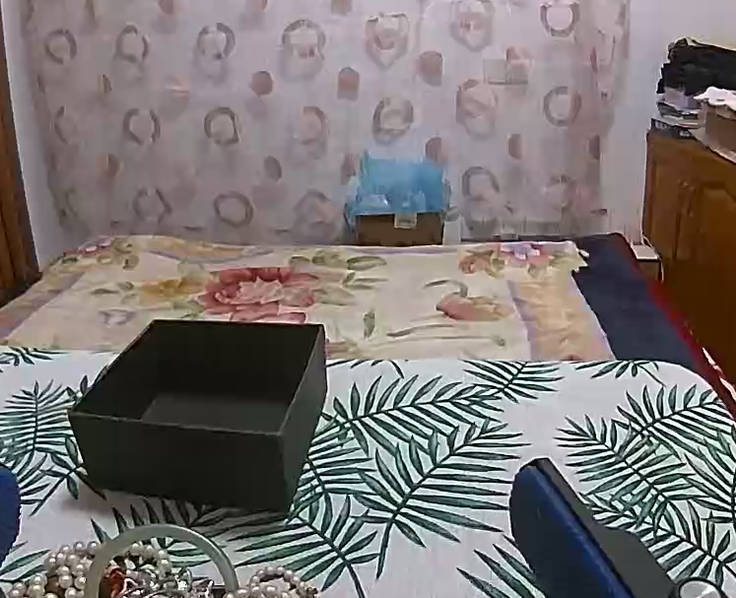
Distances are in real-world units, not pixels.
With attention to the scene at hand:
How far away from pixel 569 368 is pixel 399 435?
155 millimetres

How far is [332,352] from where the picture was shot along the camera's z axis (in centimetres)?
108.9

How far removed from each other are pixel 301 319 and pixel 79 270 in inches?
23.91

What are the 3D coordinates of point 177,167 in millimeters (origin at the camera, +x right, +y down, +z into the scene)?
(-723, -509, 2222)

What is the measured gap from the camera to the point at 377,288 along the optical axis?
1.354m

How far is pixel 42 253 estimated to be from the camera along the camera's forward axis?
230.9cm

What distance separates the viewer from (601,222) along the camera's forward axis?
2.245 meters

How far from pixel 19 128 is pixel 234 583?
94.91 inches

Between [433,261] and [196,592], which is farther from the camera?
[433,261]

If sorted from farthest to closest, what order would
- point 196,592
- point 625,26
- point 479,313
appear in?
point 625,26, point 479,313, point 196,592

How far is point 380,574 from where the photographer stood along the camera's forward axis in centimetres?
28.2

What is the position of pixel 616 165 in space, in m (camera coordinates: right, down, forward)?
(0.983, -0.510, 2.198)

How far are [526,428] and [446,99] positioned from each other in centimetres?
193.6

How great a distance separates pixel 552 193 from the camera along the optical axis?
2.215m

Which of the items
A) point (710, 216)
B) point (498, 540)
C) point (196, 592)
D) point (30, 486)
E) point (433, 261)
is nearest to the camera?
point (196, 592)

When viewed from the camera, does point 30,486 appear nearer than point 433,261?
Yes

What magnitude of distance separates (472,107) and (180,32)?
111.3 cm

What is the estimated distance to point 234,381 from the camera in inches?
16.73

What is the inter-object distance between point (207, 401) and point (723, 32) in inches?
96.32

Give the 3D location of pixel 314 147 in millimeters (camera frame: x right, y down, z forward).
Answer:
(-189, -563, 2207)

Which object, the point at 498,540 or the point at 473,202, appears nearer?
the point at 498,540

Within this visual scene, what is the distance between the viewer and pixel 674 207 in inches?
78.12

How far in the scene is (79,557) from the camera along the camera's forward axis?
27.5cm
